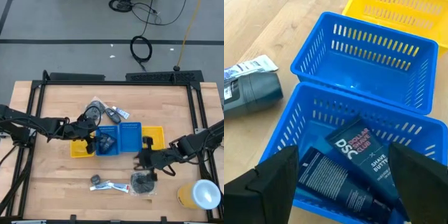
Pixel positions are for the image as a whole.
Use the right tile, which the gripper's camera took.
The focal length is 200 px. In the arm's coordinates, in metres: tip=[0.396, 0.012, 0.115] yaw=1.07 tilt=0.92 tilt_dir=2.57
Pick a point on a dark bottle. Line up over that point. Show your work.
Dark bottle: pixel (235, 98)
Going straight down, the gripper lands at: (325, 189)
Offset right in the picture ~ -0.099 m
Offset up in the picture ~ 0.088 m
Picture right, in the arm's axes = (cos(yaw), sin(yaw)) = (cos(1.07), sin(1.07)) = (0.480, 0.877)
Picture up, in the arm's axes = (-sin(yaw), cos(yaw)) = (-0.877, 0.480)
Move = offset right * picture right + offset up * picture up = -0.099 * (0.480, 0.877) + 0.088 * (-0.877, 0.480) = (-0.125, -0.045) m
New position = tip + move = (0.396, 0.012) + (-0.125, -0.045) = (0.271, -0.033) m
Length of the move = sqrt((-0.125)**2 + (-0.045)**2) = 0.133 m
Already lined up (within 0.02 m)? 0.133 >= 0.02, so no
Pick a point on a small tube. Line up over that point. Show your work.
Small tube: pixel (238, 70)
Going straight down, the gripper lands at: (325, 189)
Offset right in the picture ~ -0.115 m
Offset up in the picture ~ 0.148 m
Picture right, in the arm's axes = (cos(yaw), sin(yaw)) = (cos(1.07), sin(1.07)) = (0.480, 0.877)
Picture up, in the arm's axes = (-sin(yaw), cos(yaw)) = (-0.877, 0.480)
Move = offset right * picture right + offset up * picture up = -0.115 * (0.480, 0.877) + 0.148 * (-0.877, 0.480) = (-0.185, -0.030) m
New position = tip + move = (0.396, 0.012) + (-0.185, -0.030) = (0.211, -0.018) m
Length of the move = sqrt((-0.185)**2 + (-0.030)**2) = 0.187 m
Already lined up (within 0.02 m)? 0.187 >= 0.02, so no
